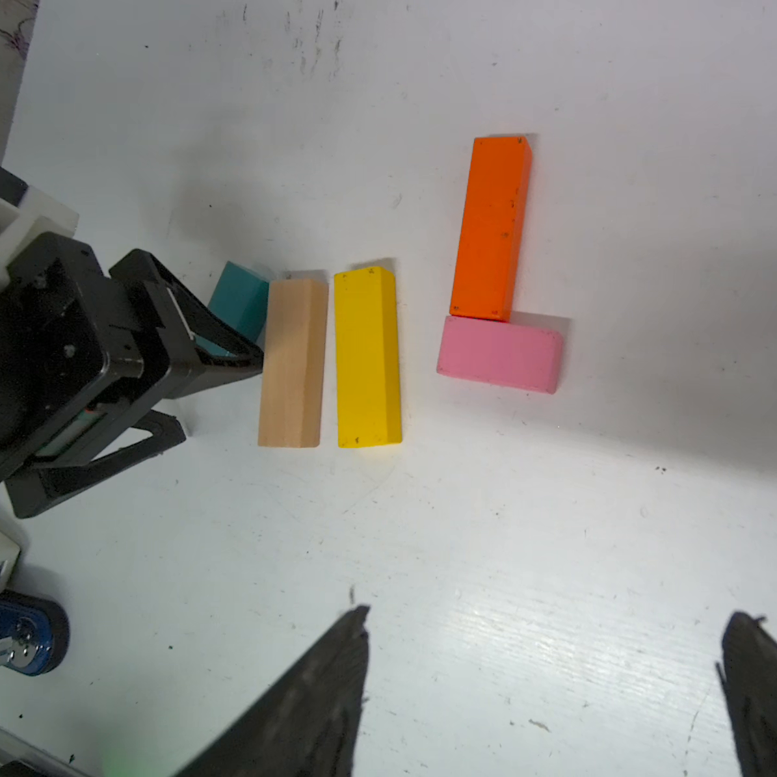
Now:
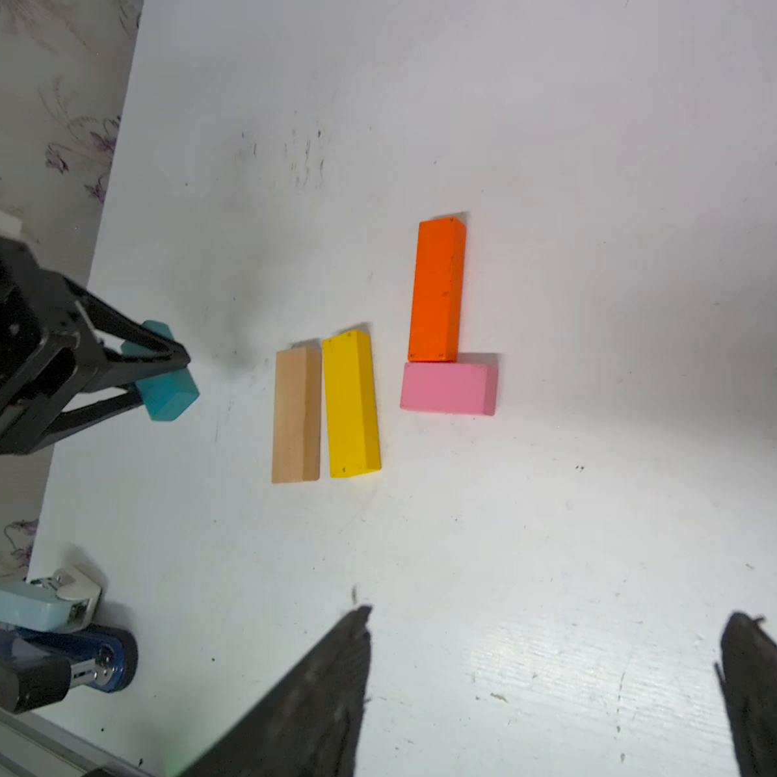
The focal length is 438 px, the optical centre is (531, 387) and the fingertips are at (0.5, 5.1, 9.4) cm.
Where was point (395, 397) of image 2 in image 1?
[430, 358]
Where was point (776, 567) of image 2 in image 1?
out of view
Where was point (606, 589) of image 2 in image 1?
[683, 614]
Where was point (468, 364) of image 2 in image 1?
[528, 327]
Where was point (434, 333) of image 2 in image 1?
[486, 284]
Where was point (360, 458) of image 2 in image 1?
[379, 428]
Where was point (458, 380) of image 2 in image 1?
[513, 345]
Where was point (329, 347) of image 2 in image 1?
[341, 284]
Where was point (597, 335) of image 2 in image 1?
[693, 310]
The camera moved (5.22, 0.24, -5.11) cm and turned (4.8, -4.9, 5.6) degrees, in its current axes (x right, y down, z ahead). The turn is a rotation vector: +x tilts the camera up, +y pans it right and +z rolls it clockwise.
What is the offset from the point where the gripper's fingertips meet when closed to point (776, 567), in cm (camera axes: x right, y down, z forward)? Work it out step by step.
In image 1: out of view, so can't triangulate
Estimated depth ≈ 20.5 cm
Right of the camera ≈ 11.4 cm
Down from the camera ≈ 7.8 cm
From the fingertips = (right, down, depth) - fingertips = (11.4, 7.8, 20.5) - (0.5, 5.1, 9.4) = (10.9, 2.7, 11.1) cm
Between the fingers? no
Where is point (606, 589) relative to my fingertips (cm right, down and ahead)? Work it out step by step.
In image 1: (683, 614)
Lens distortion: small
Corrected for the turn = (683, 614) rotated by (-4.8, 4.9, -5.6) degrees = (761, 653)
Disparity in x = 761 - 606 = 155 px
Pixels from centre = 761 - 531 = 230 px
Depth = (focal length · move right - pixels from centre · move ahead) / disparity = (438 · 5.22 - 230 · (-5.11)) / 155 = (2286.36 - (-1175.3)) / 155 = 3461.66 / 155 = 22.3 cm
Right of the camera ≈ 3.8 cm
Down from the camera ≈ 9.6 cm
From the fingertips = (right, down, depth) - fingertips = (3.8, 9.6, 22.3) - (0.5, 5.1, 9.4) = (3.3, 4.5, 12.9) cm
Between the fingers? no
